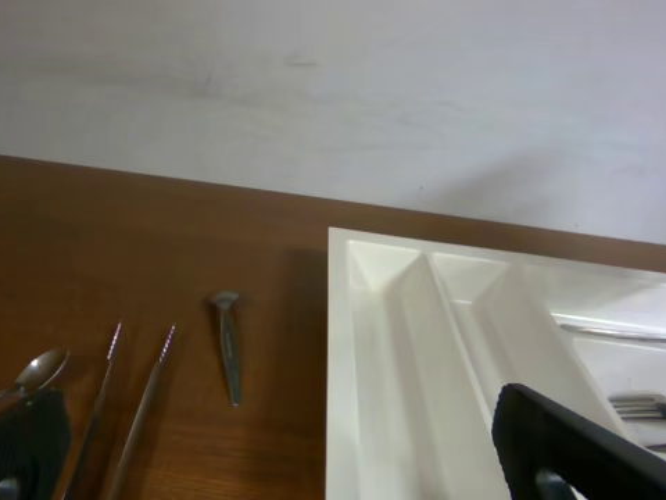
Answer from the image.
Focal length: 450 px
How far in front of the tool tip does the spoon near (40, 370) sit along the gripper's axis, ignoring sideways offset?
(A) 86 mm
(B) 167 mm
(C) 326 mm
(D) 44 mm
(B) 167 mm
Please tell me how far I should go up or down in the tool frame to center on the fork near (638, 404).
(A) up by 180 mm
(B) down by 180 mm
(B) down by 180 mm
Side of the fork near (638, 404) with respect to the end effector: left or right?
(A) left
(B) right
(B) right
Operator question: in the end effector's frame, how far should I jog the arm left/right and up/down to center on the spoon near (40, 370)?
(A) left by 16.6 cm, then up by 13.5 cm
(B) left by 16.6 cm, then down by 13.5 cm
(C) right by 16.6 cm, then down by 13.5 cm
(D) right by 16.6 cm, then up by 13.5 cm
(B) left by 16.6 cm, then down by 13.5 cm
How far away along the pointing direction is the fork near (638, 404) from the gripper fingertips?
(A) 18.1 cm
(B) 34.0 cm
(A) 18.1 cm
